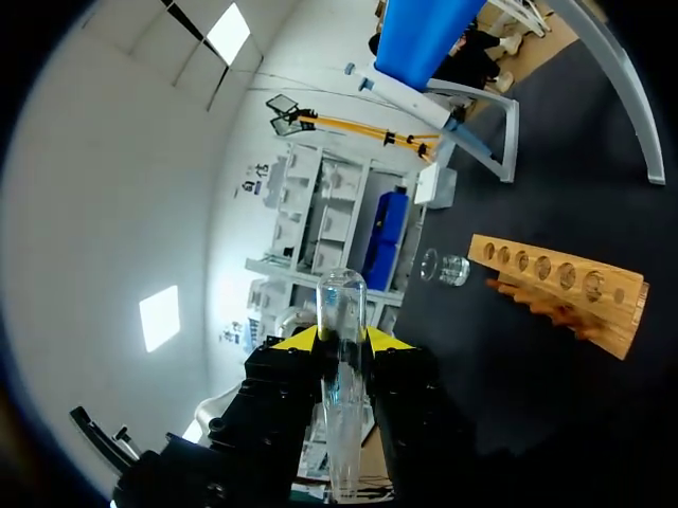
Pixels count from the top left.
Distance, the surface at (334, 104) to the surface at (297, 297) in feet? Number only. 7.3
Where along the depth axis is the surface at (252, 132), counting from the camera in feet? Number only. 7.4
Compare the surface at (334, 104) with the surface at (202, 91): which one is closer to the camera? surface at (202, 91)
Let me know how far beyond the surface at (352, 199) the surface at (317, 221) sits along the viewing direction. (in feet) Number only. 1.3
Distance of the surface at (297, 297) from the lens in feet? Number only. 7.8
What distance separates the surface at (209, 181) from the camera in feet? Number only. 7.2
